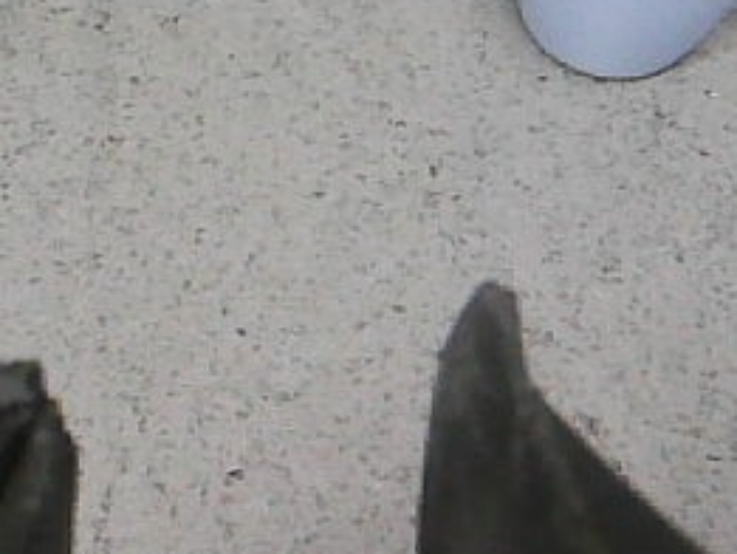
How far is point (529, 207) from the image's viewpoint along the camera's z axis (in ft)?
1.254

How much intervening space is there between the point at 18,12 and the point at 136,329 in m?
0.112

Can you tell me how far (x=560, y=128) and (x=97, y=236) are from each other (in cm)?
13.4

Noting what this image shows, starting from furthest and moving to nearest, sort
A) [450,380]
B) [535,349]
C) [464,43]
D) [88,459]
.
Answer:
[464,43], [535,349], [88,459], [450,380]

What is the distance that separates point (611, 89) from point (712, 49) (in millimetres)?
36

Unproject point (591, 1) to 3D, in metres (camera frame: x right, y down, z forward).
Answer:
(0.059, -0.073, 0.368)

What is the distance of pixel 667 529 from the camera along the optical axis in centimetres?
9.2

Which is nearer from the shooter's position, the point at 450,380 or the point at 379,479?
the point at 450,380

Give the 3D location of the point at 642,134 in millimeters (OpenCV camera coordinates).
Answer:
(77, -41, 397)

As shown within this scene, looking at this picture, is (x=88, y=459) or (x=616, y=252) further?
(x=616, y=252)

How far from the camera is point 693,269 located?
1.237 ft

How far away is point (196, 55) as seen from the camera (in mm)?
399

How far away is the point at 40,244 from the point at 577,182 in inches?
5.82

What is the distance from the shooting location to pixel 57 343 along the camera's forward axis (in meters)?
0.351

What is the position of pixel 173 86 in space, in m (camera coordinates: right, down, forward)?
(-0.056, -0.055, 0.392)

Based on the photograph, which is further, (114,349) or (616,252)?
(616,252)

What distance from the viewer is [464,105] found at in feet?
1.303

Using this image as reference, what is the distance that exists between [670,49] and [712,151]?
1.22 inches

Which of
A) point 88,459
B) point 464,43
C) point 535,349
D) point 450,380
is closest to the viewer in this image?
point 450,380

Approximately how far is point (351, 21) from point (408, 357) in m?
0.110

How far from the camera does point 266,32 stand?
1.327 ft

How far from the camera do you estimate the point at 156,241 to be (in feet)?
1.207

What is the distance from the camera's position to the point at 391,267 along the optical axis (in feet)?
1.214
